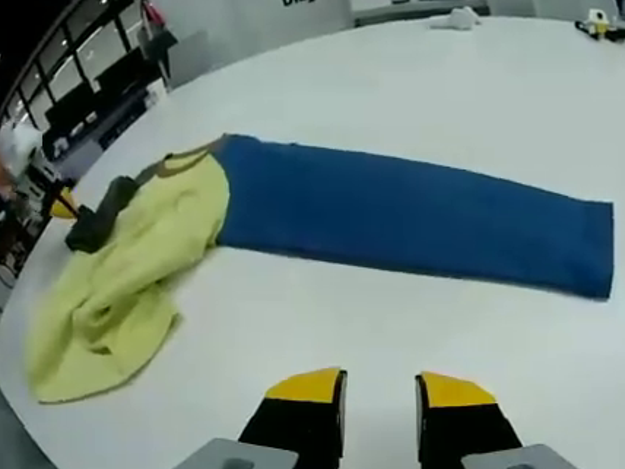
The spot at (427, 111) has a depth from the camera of 31.8 centimeters.
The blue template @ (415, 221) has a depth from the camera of 20.7 centimeters.
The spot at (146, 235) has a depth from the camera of 32.2 centimeters.
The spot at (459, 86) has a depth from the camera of 34.8 centimeters.
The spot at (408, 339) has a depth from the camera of 15.6 centimeters.
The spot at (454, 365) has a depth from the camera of 13.6 centimeters.
